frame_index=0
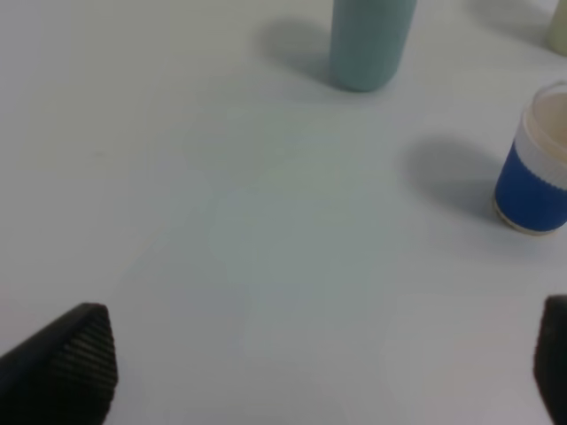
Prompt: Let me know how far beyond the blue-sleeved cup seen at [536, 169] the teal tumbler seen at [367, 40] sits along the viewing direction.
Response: roughly 3.5 in

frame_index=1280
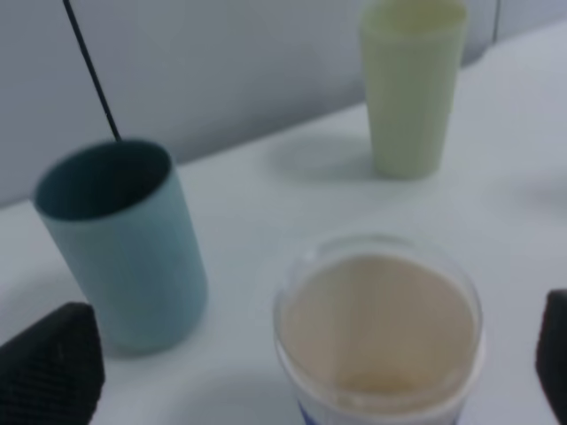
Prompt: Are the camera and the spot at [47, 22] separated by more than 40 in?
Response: no

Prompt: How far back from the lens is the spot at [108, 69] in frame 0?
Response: roughly 18.4 in

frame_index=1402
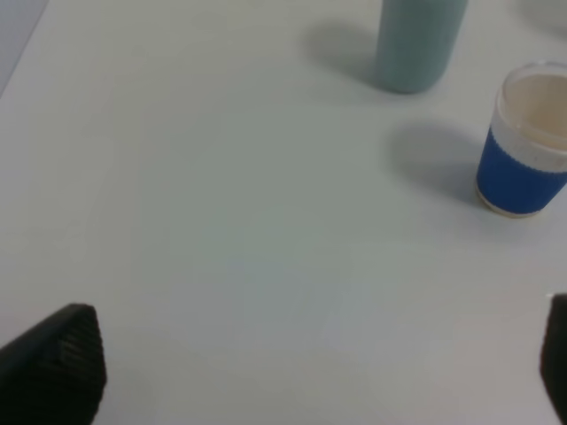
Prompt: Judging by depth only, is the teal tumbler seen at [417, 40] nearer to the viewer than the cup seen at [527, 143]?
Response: no

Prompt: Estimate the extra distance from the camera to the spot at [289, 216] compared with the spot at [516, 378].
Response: roughly 2.8 in

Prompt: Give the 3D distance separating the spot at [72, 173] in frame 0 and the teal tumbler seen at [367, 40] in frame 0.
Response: roughly 9.4 in

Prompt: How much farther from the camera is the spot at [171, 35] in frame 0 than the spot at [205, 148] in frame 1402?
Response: 3.2 in

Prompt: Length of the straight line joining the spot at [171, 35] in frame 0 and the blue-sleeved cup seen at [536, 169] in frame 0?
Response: roughly 13.5 in

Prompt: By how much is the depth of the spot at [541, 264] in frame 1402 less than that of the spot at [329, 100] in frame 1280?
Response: 6.6 in

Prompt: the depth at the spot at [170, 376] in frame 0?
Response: roughly 11.9 in

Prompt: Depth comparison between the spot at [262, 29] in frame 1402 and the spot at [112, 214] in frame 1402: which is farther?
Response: the spot at [262, 29] in frame 1402

